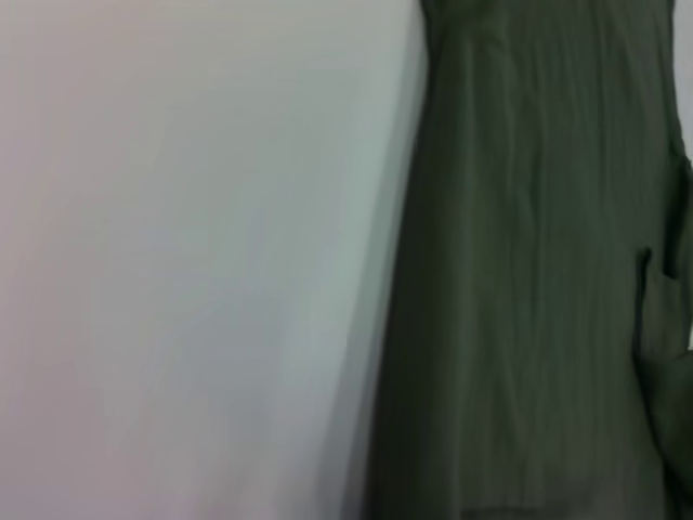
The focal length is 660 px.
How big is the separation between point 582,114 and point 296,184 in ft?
0.927

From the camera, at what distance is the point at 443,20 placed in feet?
0.887

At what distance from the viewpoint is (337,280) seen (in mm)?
196

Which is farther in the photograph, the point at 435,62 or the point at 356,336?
the point at 435,62

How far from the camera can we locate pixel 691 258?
0.601 metres

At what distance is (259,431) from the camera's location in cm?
16.3

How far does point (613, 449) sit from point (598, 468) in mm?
35

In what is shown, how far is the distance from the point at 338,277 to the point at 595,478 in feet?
0.791

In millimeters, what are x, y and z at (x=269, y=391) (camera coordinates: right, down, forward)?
(-18, 32, 165)

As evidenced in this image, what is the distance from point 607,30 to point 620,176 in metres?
0.106

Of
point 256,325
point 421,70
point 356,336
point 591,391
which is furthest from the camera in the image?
point 591,391

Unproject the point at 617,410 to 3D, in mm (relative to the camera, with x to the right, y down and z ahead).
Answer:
(173, 91, 413)

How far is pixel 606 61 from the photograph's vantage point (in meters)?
0.469

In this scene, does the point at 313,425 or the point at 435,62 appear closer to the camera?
the point at 313,425

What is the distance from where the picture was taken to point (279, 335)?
0.171 meters

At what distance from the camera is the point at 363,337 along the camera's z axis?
0.204m

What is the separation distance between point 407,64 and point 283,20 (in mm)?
71

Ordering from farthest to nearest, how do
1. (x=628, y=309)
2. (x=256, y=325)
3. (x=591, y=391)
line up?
(x=628, y=309) > (x=591, y=391) > (x=256, y=325)

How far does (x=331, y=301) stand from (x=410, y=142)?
79 millimetres

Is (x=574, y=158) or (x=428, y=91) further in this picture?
(x=574, y=158)

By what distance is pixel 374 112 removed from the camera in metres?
0.222

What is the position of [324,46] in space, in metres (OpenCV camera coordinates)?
(-0.005, -0.067, 0.202)

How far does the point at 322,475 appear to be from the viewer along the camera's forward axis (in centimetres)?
18.1
